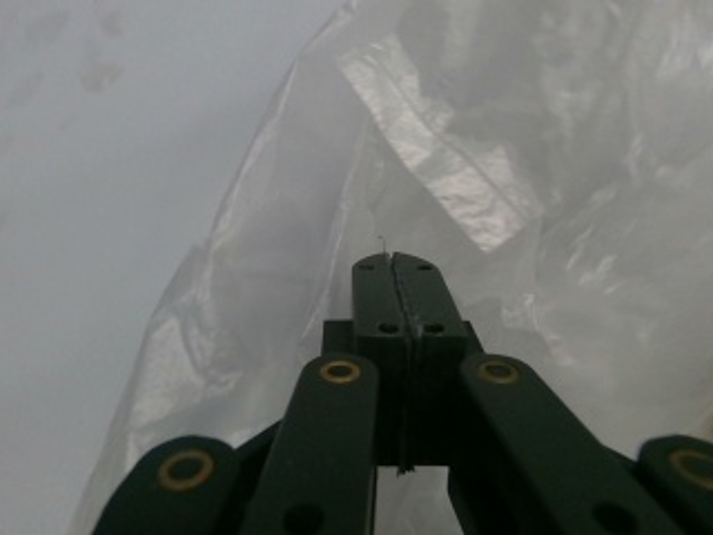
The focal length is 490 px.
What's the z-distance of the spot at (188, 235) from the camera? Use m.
0.117 meters
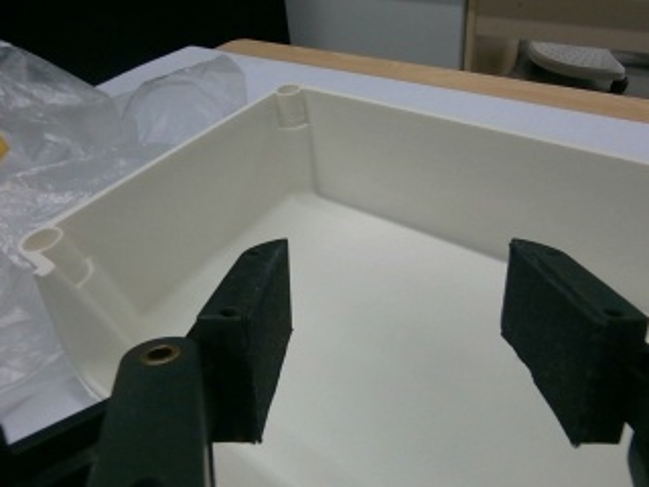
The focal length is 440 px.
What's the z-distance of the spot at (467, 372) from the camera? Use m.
0.211 meters
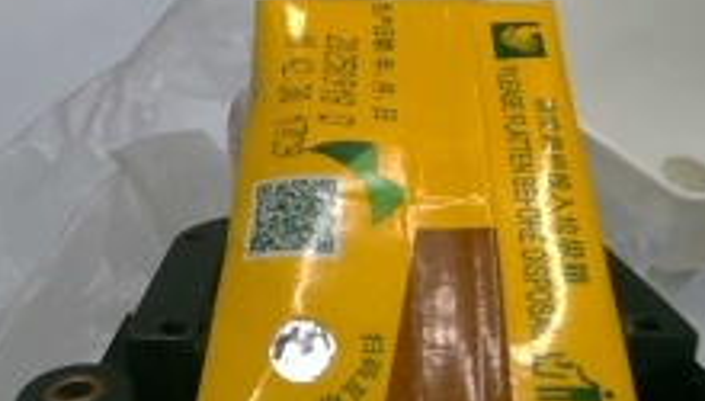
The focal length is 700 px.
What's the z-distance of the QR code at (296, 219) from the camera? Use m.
0.077 meters
